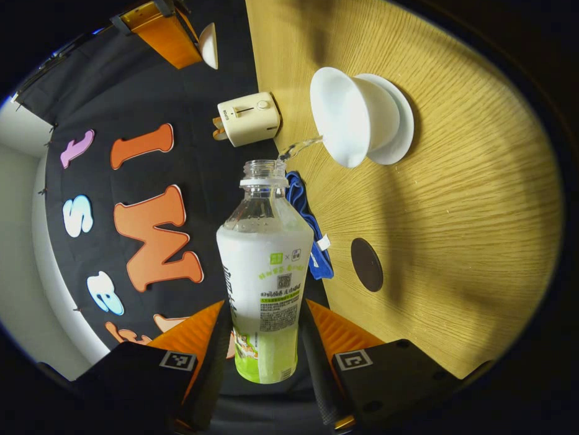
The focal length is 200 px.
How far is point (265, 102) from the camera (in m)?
0.43
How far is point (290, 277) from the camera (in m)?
0.10
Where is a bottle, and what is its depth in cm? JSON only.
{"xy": [264, 235], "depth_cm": 9.4}
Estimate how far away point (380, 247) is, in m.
0.22
